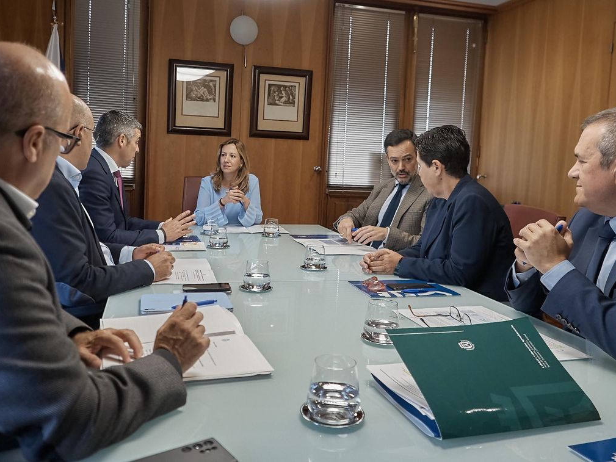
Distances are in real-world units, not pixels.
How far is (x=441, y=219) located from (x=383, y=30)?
3546 millimetres

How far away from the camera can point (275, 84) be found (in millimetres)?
5175

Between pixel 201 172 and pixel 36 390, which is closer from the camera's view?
pixel 36 390

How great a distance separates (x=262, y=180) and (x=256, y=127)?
0.49 m

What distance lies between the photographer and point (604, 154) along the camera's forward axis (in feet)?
5.34

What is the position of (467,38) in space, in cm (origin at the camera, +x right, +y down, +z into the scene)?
(162, -196, 579)

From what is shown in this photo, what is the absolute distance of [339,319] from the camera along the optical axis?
162cm

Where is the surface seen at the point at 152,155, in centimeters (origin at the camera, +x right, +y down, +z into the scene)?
(-136, -66, 496)

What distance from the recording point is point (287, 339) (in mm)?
1421

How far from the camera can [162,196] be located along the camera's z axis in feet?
16.6

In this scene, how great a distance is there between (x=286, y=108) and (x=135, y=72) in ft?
4.46

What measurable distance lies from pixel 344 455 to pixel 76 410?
0.40 m

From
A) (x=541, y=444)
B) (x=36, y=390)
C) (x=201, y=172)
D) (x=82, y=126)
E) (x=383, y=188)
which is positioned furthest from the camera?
(x=201, y=172)

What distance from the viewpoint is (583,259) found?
1.76 metres

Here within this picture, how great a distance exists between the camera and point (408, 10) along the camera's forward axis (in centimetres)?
553

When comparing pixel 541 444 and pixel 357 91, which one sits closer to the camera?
pixel 541 444

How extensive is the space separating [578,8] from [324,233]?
10.1 feet

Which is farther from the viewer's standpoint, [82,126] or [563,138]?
[563,138]

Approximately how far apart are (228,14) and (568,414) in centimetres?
471

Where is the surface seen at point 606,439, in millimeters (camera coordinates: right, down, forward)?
(499, 349, 953)

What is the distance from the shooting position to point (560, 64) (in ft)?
16.2

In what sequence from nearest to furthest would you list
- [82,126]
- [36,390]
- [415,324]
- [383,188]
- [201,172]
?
1. [36,390]
2. [415,324]
3. [82,126]
4. [383,188]
5. [201,172]

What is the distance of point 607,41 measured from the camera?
4513 mm
